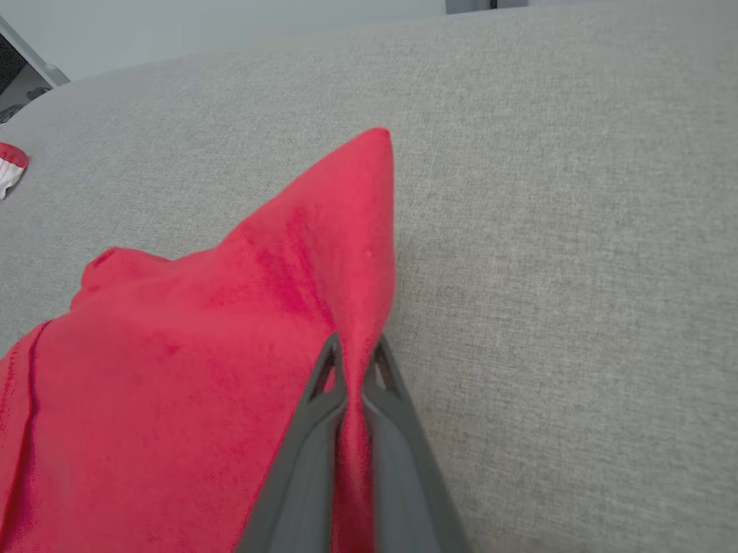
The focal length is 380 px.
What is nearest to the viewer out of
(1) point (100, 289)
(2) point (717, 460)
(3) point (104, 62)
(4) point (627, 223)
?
(2) point (717, 460)

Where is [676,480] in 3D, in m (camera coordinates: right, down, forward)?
(0.093, 0.062, 0.112)

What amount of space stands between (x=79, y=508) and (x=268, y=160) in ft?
0.652

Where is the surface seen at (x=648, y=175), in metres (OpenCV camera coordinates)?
(0.118, -0.043, 0.168)

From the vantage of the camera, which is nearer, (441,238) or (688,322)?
(688,322)

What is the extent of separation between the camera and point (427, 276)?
0.542 ft

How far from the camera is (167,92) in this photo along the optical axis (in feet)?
1.108

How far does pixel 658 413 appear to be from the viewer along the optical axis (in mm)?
122

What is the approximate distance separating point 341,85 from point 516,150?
13.3cm

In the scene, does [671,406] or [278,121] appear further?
[278,121]

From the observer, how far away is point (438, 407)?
13.8 centimetres

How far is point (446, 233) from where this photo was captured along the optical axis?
17.5 cm

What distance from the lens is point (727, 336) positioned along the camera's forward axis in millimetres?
129

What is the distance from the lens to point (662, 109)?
0.187m

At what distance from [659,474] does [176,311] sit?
0.613 ft

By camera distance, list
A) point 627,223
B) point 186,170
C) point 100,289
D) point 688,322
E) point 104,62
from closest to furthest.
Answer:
point 688,322 < point 627,223 < point 100,289 < point 186,170 < point 104,62

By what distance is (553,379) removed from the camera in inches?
5.26

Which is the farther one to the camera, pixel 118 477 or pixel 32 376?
pixel 32 376

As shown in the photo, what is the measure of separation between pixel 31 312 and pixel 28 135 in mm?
278

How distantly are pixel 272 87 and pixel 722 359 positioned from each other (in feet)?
0.978

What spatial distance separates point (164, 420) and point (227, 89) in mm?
264

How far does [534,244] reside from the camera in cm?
16.2

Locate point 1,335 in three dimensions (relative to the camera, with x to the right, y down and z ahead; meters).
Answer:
(-0.236, 0.037, 0.223)
